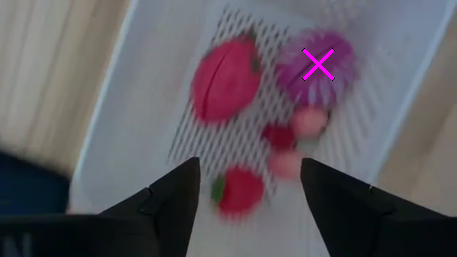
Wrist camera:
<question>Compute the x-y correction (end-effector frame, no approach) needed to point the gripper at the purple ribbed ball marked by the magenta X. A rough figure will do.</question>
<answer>right by 5 centimeters, up by 4 centimeters</answer>
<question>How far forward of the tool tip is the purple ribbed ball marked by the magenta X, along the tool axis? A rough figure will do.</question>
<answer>7 centimeters</answer>
